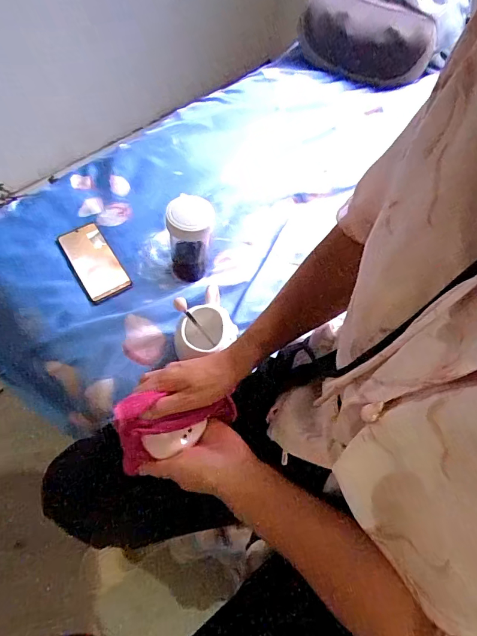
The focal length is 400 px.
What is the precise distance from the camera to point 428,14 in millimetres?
1012

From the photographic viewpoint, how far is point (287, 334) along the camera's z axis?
17.96 inches

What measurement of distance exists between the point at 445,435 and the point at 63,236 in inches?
26.27

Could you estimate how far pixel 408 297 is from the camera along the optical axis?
25.0 centimetres

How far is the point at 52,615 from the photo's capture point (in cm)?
88.0

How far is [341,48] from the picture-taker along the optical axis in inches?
39.56

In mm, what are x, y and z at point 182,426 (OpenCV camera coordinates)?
(-64, 125, 455)

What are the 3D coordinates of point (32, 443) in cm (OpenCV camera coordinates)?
(-57.6, 35.0, 110.5)

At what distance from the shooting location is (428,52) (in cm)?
101.3

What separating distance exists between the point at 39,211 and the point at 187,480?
573 mm

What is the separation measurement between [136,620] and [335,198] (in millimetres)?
1040

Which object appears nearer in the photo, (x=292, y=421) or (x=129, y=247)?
(x=292, y=421)

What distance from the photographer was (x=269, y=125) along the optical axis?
0.921 meters

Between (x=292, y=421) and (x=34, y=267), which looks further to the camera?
(x=34, y=267)

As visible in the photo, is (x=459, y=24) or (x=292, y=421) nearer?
(x=292, y=421)

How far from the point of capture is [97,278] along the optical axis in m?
0.665

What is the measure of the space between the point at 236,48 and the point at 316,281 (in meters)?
1.056

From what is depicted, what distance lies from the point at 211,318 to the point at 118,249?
22.6 centimetres

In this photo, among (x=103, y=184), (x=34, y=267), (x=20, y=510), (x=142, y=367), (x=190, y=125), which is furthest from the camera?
(x=20, y=510)

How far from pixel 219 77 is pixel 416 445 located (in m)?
1.495

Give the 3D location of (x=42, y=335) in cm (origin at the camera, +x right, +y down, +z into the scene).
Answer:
(-30.8, 2.7, 62.2)

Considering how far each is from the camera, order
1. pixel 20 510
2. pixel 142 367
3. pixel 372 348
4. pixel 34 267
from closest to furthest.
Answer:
1. pixel 372 348
2. pixel 142 367
3. pixel 34 267
4. pixel 20 510

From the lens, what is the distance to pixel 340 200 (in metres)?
0.800
